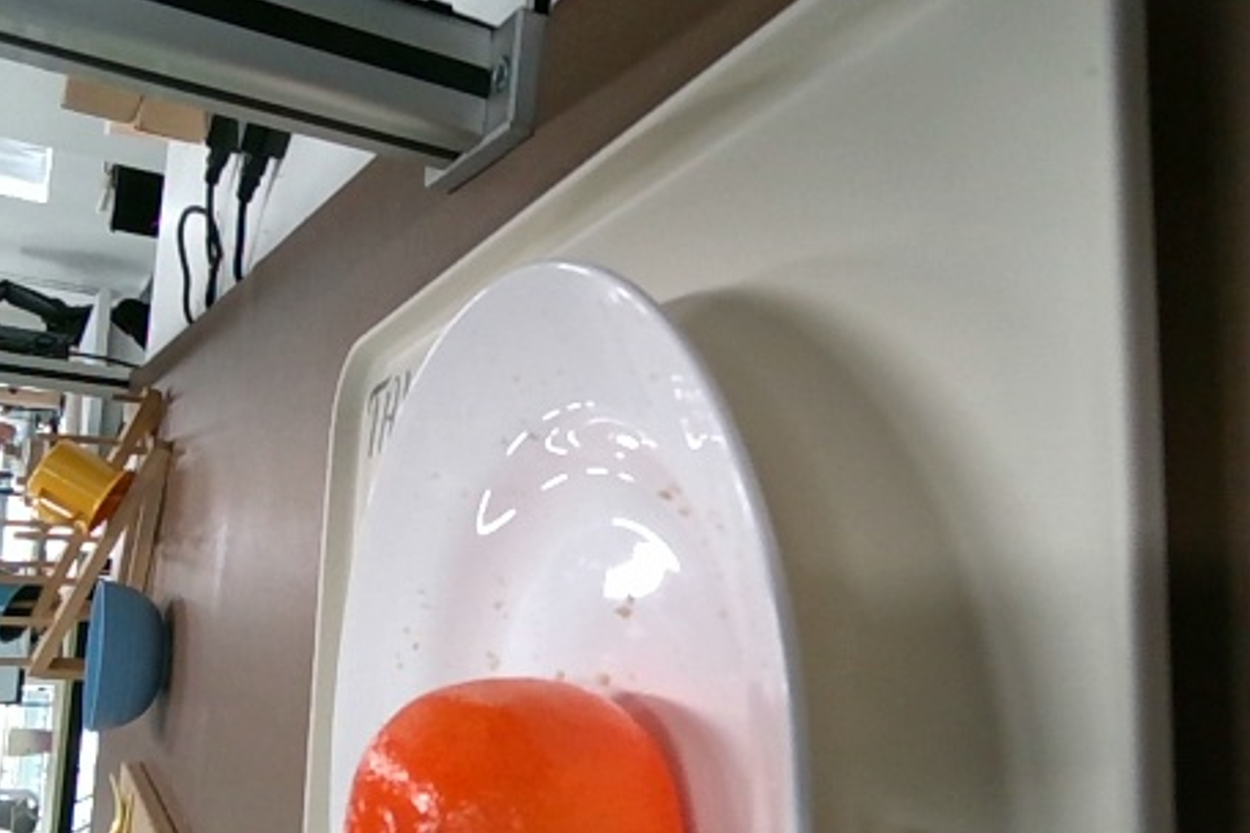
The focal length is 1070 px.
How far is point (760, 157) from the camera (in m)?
0.223
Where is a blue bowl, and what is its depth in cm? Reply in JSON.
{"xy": [127, 631], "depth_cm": 89.6}
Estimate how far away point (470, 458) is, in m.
0.280
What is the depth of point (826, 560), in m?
0.193
